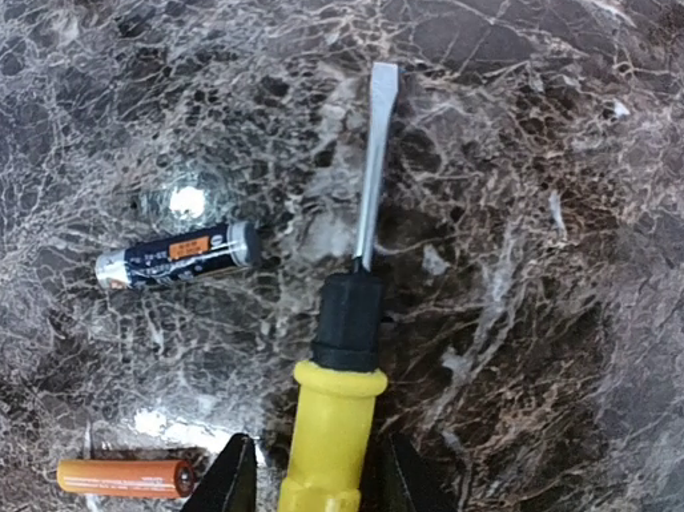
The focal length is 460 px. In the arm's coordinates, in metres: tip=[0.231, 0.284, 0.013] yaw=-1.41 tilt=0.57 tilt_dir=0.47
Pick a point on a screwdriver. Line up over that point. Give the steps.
Screwdriver: at (343, 381)
Where the gripper would land: (319, 454)
Error right in the picture ~ 0.006 m
Error up in the picture ~ 0.021 m
Picture right, in the arm's axes = (cos(yaw), sin(yaw)) = (cos(-1.41), sin(-1.41)) = (0.160, -0.987)
Picture up, in the arm's axes = (-sin(yaw), cos(yaw)) = (0.987, 0.160)
Move = error right * picture right + error up * picture up = 0.006 * (0.160, -0.987) + 0.021 * (0.987, 0.160) = (0.022, -0.003) m
Target = tip + move = (0.231, 0.284) + (0.022, -0.003) = (0.253, 0.281) m
Distance to move = sqrt(0.022**2 + (-0.003)**2) = 0.022 m
Lined up to begin with (within 0.02 m)? 0.022 >= 0.02, so no
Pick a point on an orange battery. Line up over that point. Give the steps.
Orange battery: at (115, 478)
Where the gripper would land: (319, 454)
Error right in the picture ~ -0.055 m
Error up in the picture ~ -0.014 m
Picture right, in the arm's axes = (cos(yaw), sin(yaw)) = (cos(-1.41), sin(-1.41)) = (0.160, -0.987)
Picture up, in the arm's axes = (-sin(yaw), cos(yaw)) = (0.987, 0.160)
Move = error right * picture right + error up * picture up = -0.055 * (0.160, -0.987) + (-0.014) * (0.987, 0.160) = (-0.023, 0.052) m
Target = tip + move = (0.231, 0.284) + (-0.023, 0.052) = (0.208, 0.336) m
Distance to move = sqrt((-0.023)**2 + 0.052**2) = 0.057 m
Lined up to begin with (within 0.02 m)? 0.057 >= 0.02, so no
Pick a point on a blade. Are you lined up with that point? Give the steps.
Blade: at (385, 75)
Where the gripper would land: (319, 454)
Error right in the picture ~ 0.016 m
Error up in the picture ~ 0.087 m
Picture right, in the arm's axes = (cos(yaw), sin(yaw)) = (cos(-1.41), sin(-1.41)) = (0.160, -0.987)
Picture up, in the arm's axes = (-sin(yaw), cos(yaw)) = (0.987, 0.160)
Move = error right * picture right + error up * picture up = 0.016 * (0.160, -0.987) + 0.087 * (0.987, 0.160) = (0.088, -0.002) m
Target = tip + move = (0.231, 0.284) + (0.088, -0.002) = (0.319, 0.282) m
Distance to move = sqrt(0.088**2 + (-0.002)**2) = 0.088 m
Lined up (within 0.02 m)? 0.088 >= 0.02, so no
